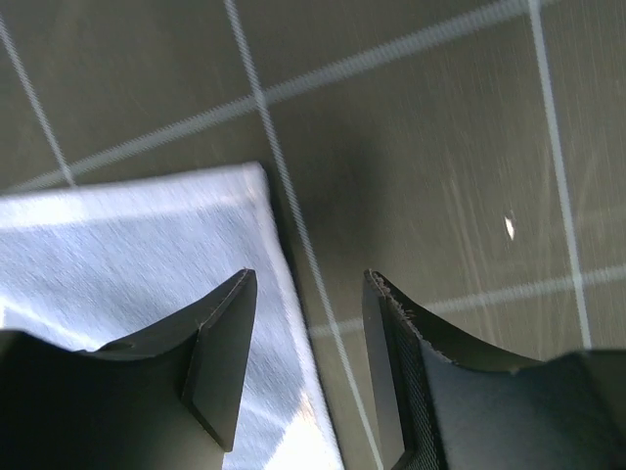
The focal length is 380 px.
Point (424, 163) — depth?
A: 101 millimetres
B: 152 millimetres
B
Point (450, 272) — depth?
A: 163 millimetres
B: 310 millimetres
A
Point (99, 259) — depth?
A: 194 millimetres
B: 523 millimetres
C: 118 millimetres
D: 318 millimetres
A
Point (482, 329) — depth?
A: 168 millimetres
B: 289 millimetres
C: 498 millimetres
A
Point (529, 48) — depth?
A: 18 millimetres
B: 69 millimetres
C: 36 millimetres
D: 135 millimetres
D
